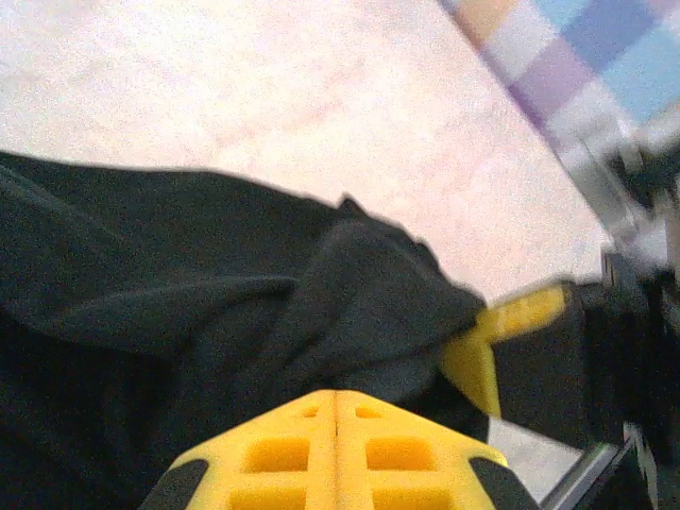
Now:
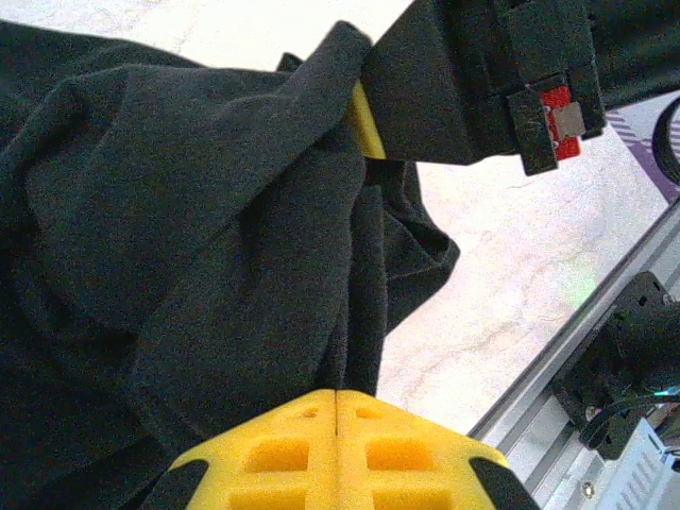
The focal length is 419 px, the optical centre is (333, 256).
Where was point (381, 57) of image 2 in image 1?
moved
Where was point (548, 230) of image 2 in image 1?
hidden
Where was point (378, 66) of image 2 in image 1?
moved
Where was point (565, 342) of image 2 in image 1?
[583, 475]
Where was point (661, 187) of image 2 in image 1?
hidden
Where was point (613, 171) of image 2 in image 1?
hidden
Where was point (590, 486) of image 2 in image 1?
out of view
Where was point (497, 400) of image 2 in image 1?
out of view
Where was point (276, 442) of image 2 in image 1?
on the gripper
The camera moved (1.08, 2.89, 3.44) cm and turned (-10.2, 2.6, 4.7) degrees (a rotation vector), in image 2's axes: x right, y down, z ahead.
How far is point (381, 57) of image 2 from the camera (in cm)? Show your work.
In image 1: it moved, so can't triangulate
Estimated depth ≈ 14.2 cm
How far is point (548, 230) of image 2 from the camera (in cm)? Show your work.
In image 1: hidden, so can't triangulate
Estimated depth ≈ 37.7 cm
